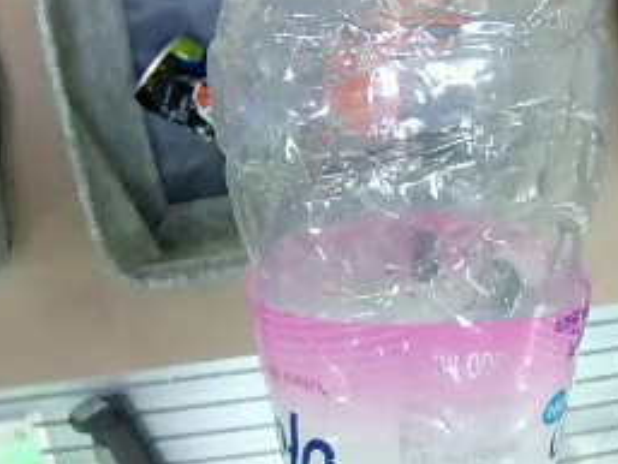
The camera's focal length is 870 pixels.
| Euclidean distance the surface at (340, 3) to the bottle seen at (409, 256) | 28 millimetres |
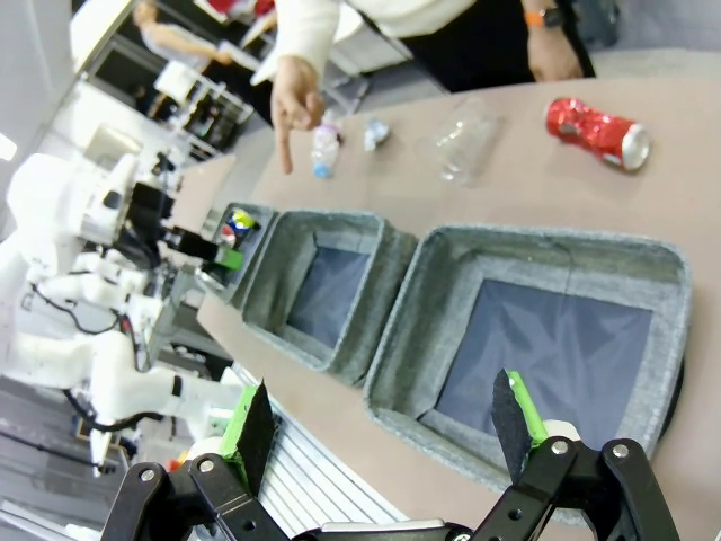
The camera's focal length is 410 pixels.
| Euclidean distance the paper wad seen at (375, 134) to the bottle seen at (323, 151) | 147 millimetres |
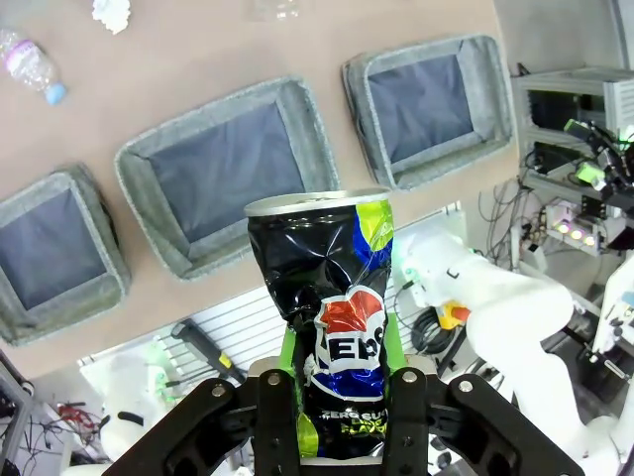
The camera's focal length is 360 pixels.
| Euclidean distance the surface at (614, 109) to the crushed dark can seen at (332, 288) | 1676 millimetres |
